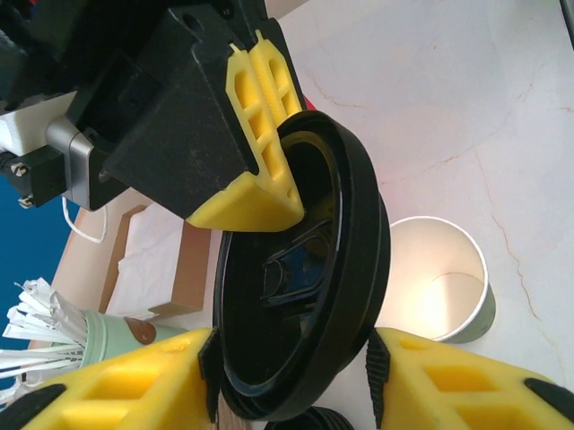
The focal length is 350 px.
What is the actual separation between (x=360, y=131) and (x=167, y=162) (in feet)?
1.29

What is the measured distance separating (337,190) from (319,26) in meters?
0.62

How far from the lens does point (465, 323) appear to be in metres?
0.21

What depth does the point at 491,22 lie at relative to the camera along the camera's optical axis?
404mm

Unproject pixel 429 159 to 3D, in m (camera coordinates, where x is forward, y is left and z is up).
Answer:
(0.387, -0.156, 0.061)

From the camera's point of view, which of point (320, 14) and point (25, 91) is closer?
point (25, 91)

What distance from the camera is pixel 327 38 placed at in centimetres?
59.0

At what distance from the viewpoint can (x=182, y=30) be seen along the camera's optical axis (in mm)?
89

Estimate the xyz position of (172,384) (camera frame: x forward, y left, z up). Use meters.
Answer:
(0.063, 0.021, -0.031)

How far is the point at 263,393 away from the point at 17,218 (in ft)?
2.14

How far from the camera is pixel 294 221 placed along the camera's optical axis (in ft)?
0.42

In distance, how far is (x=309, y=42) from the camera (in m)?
0.62

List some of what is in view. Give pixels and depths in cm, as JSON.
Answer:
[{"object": "lid", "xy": [305, 296], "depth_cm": 11.5}]

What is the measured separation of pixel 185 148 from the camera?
102 millimetres

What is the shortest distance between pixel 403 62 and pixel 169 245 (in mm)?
435

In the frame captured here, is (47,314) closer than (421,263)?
No

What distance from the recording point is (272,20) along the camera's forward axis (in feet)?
0.42

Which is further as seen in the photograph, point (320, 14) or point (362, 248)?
point (320, 14)
